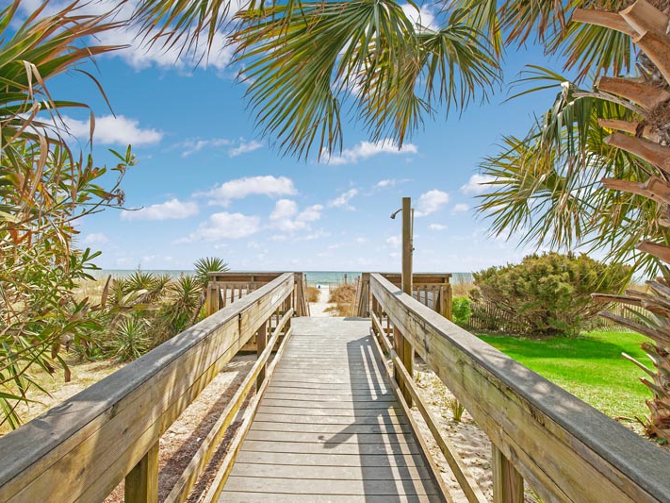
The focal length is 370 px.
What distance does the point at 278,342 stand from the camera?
18.2ft

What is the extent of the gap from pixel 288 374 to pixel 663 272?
3.32 metres

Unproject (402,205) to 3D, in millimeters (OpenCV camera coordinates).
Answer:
(840, -572, 4578)

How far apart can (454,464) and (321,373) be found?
2.43m

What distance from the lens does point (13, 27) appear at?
151 cm

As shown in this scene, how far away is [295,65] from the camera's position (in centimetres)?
282

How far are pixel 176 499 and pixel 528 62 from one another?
373 cm

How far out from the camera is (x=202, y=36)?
2310 mm

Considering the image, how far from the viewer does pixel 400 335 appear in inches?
131

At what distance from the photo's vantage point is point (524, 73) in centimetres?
309

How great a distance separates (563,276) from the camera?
32.2 feet

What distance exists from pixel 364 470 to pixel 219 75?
11.7 ft

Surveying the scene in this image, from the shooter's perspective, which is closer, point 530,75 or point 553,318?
point 530,75

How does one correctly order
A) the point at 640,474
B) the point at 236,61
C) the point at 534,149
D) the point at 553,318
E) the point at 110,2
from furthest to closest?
the point at 553,318
the point at 534,149
the point at 236,61
the point at 110,2
the point at 640,474

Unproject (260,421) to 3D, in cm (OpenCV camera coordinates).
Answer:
(-57, 130, 280)

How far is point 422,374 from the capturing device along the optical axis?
20.0 ft

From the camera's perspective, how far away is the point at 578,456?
0.82 meters

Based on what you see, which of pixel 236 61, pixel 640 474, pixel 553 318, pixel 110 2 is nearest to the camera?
pixel 640 474

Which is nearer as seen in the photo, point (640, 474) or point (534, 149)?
point (640, 474)

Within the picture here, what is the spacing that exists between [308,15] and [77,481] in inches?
112

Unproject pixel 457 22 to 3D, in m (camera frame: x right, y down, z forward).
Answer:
(1.13, -2.11, 3.41)

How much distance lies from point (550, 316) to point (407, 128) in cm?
862

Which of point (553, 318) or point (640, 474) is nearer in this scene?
point (640, 474)
